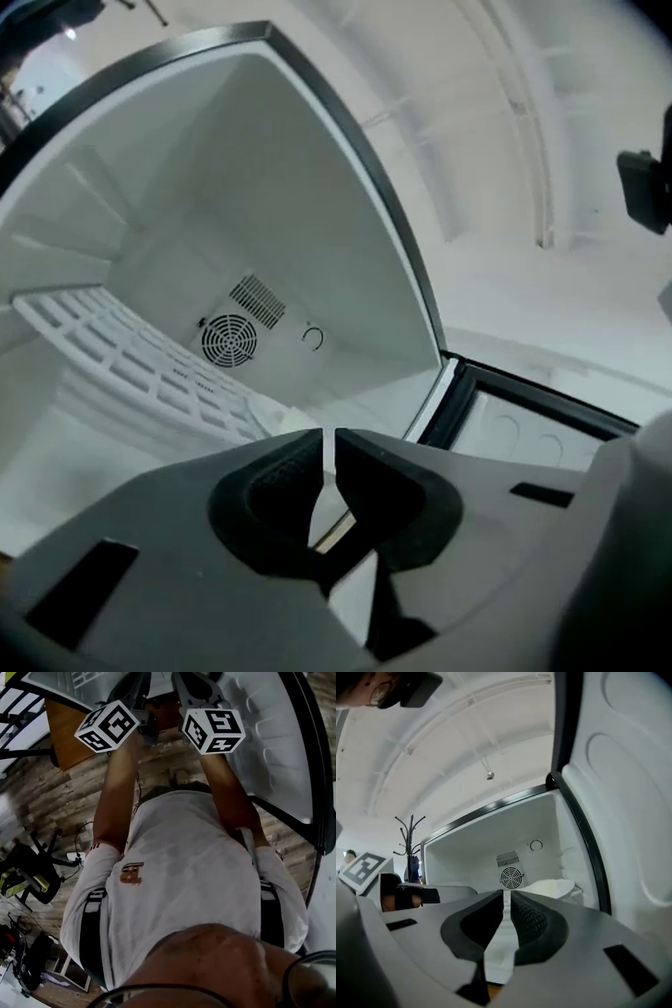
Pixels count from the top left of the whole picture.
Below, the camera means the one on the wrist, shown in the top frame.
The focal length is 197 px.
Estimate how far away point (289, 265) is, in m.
0.263
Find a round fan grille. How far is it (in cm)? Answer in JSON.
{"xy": [226, 342], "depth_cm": 26.6}
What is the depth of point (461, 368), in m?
0.245
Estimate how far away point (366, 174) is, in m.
0.111
